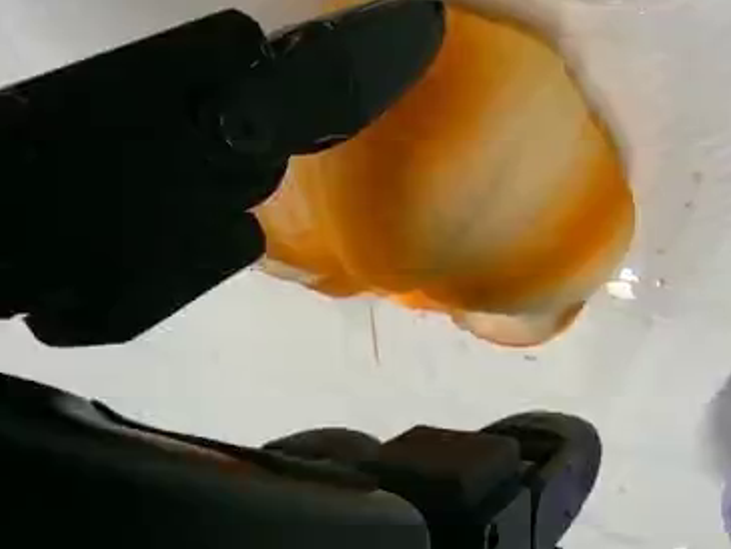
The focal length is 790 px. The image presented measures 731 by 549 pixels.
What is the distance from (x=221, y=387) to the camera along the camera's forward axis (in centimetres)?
34.2

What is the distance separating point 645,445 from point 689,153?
0.140 m

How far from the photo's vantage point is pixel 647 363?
24.2 cm

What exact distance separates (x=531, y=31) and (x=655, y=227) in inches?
2.49

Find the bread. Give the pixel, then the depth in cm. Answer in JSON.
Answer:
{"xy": [473, 175], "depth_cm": 17.3}

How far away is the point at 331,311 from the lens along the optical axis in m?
0.272

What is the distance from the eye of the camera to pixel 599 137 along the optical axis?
0.583 feet

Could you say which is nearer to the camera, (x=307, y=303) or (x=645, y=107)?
(x=645, y=107)

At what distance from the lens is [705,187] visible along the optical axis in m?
0.184

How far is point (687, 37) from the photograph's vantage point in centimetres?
15.7

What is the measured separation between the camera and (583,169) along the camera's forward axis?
17.8cm

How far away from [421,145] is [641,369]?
122mm

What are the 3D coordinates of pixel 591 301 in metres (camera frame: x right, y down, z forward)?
(0.067, 0.008, 0.228)

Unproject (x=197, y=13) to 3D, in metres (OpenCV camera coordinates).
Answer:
(-0.038, -0.060, 0.190)

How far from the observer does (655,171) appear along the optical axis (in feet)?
0.605

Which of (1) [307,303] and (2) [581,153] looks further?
(1) [307,303]

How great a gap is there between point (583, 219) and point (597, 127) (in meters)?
0.021
